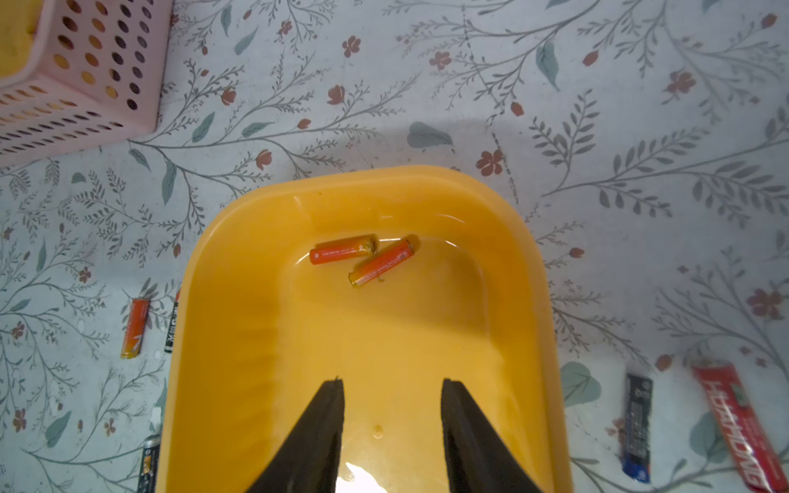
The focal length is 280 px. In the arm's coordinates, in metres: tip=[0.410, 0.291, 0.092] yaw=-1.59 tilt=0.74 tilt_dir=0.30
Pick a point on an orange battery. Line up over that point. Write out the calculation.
Orange battery: pixel (360, 245)
Going straight down, the gripper lands at: (426, 363)
Error right in the image ≈ -0.039 m
Error up in the image ≈ 0.065 m
Image right, in the arm's axes = (cos(yaw), sin(yaw)) = (cos(-1.59), sin(-1.59)) = (-0.019, -1.000)
Image up, in the arm's axes = (-sin(yaw), cos(yaw)) = (1.000, -0.019)
Move = error right * image right + error up * image up = -0.039 * (-0.019, -1.000) + 0.065 * (1.000, -0.019) = (0.066, 0.038) m
New position = tip + move = (0.410, 0.291) + (0.066, 0.038) = (0.476, 0.329) m
Length of the move = sqrt(0.066^2 + 0.038^2) = 0.076 m
Lined up already (within 0.02 m)? 0.076 >= 0.02, so no
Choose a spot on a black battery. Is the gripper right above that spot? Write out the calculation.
Black battery: pixel (149, 464)
Going straight down, the gripper lands at: (426, 363)
Error right in the image ≈ -0.203 m
Error up in the image ≈ -0.075 m
Image right, in the arm's axes = (cos(yaw), sin(yaw)) = (cos(-1.59), sin(-1.59)) = (-0.019, -1.000)
Image up, in the arm's axes = (-sin(yaw), cos(yaw)) = (1.000, -0.019)
Move = error right * image right + error up * image up = -0.203 * (-0.019, -1.000) + (-0.075) * (1.000, -0.019) = (-0.071, 0.204) m
New position = tip + move = (0.410, 0.291) + (-0.071, 0.204) = (0.339, 0.495) m
Length of the move = sqrt((-0.071)^2 + 0.204^2) = 0.216 m
Lined up (within 0.02 m)? 0.216 >= 0.02, so no
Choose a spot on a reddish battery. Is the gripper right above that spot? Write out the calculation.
Reddish battery: pixel (398, 252)
Going straight down, the gripper lands at: (426, 363)
Error right in the image ≈ -0.014 m
Error up in the image ≈ 0.061 m
Image right, in the arm's axes = (cos(yaw), sin(yaw)) = (cos(-1.59), sin(-1.59)) = (-0.019, -1.000)
Image up, in the arm's axes = (-sin(yaw), cos(yaw)) = (1.000, -0.019)
Move = error right * image right + error up * image up = -0.014 * (-0.019, -1.000) + 0.061 * (1.000, -0.019) = (0.061, 0.013) m
New position = tip + move = (0.410, 0.291) + (0.061, 0.013) = (0.471, 0.304) m
Length of the move = sqrt(0.061^2 + 0.013^2) = 0.062 m
Lined up (within 0.02 m)? 0.062 >= 0.02, so no
